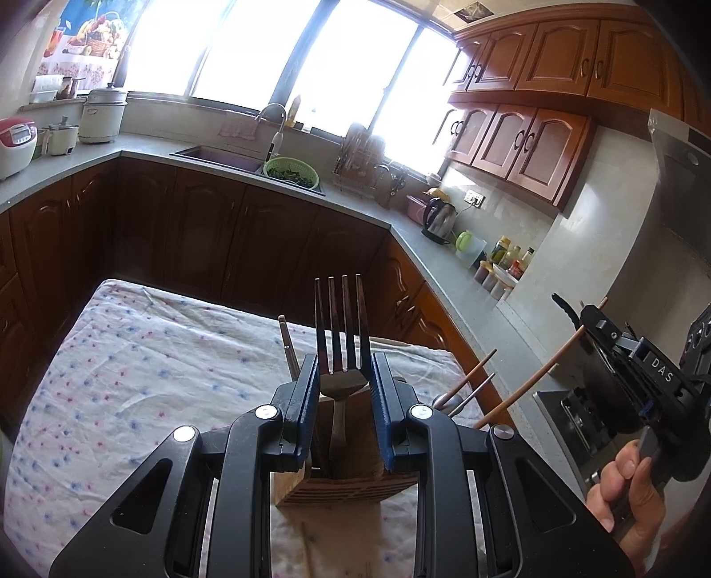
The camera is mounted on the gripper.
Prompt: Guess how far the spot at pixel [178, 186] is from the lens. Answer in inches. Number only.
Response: 40.7

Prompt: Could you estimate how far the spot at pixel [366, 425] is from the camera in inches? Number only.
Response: 9.3

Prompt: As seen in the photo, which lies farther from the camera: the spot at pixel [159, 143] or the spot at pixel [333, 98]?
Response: spot at pixel [333, 98]

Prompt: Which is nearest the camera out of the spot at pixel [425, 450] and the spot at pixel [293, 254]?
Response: spot at pixel [425, 450]

